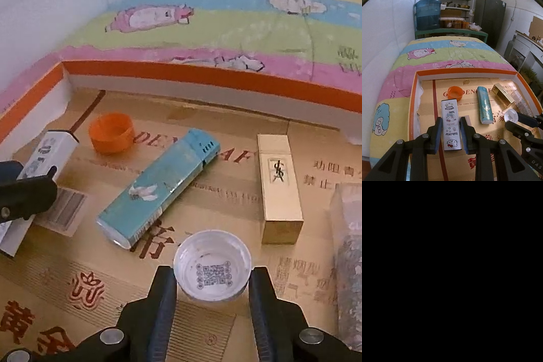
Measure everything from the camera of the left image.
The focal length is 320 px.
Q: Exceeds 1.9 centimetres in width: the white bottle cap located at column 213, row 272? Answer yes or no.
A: Yes
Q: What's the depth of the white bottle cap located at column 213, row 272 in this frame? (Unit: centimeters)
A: 12.5 centimetres from the camera.
